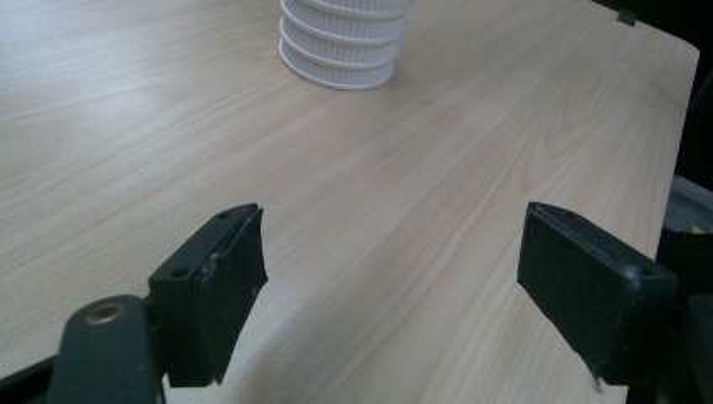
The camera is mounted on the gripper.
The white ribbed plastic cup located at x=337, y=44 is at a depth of 20.4 cm.
